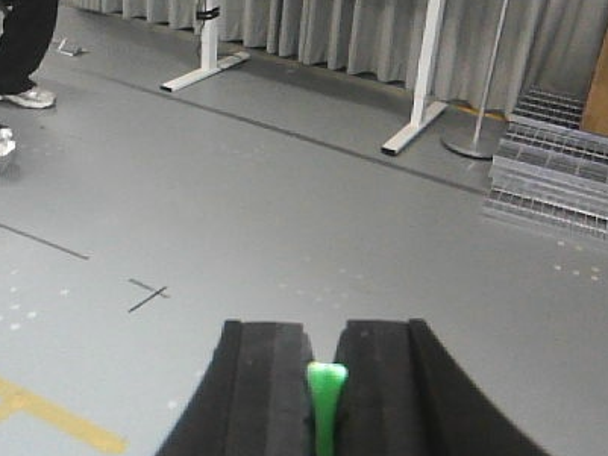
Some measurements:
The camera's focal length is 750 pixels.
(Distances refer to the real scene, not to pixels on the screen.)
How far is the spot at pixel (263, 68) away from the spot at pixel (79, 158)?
about 1.26 m
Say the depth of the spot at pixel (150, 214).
about 2.23 m
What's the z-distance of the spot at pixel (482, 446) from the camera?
about 0.09 m
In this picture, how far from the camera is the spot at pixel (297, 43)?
about 3.59 m
